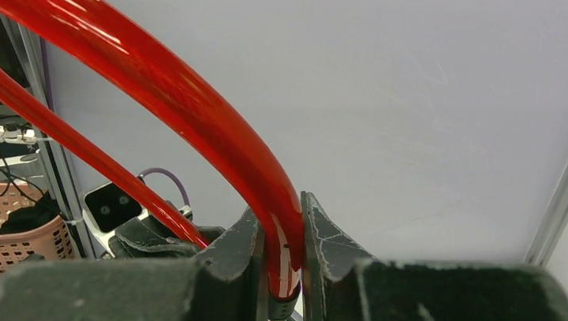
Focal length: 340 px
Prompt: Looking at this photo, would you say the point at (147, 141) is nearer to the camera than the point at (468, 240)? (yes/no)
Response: yes

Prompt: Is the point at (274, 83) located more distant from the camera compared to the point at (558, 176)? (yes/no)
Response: no

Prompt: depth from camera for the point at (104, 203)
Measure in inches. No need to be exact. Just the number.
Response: 12

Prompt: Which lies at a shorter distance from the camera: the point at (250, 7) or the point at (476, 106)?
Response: point at (250, 7)

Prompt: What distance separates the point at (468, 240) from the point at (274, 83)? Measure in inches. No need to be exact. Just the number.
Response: 23

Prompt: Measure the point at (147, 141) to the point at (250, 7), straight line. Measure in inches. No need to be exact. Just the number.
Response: 12

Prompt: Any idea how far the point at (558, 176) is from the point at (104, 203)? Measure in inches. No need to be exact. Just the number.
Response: 33

